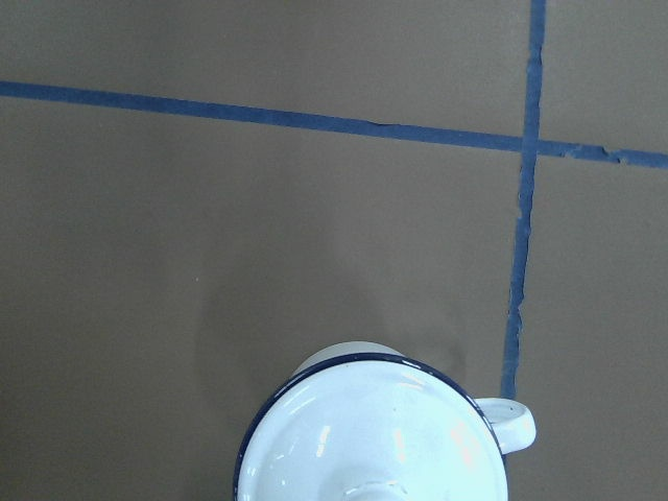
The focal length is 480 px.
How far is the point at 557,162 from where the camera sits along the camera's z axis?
30.6 cm

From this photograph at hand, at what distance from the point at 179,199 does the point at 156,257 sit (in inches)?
1.52

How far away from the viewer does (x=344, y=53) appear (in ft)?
1.018

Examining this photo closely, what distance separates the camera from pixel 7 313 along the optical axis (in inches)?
11.83

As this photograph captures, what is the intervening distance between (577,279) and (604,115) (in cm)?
10.6

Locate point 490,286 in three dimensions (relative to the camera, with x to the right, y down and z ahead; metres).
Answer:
(0.097, 0.021, 0.301)

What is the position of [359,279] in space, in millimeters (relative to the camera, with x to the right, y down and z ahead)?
(16, 17, 302)

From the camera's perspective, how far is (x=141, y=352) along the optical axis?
11.78 inches

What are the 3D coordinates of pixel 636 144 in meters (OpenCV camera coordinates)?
(0.192, -0.069, 0.307)

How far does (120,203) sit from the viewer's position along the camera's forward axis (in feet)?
1.000

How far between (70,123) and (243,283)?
0.495 ft

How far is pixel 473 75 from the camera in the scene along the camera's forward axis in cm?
30.9

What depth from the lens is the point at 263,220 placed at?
0.304m

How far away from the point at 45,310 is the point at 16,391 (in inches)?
2.08

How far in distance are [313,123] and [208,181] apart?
0.249 feet

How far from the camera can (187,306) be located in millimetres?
301

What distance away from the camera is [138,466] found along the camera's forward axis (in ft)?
0.969

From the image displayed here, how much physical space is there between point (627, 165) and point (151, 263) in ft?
1.004
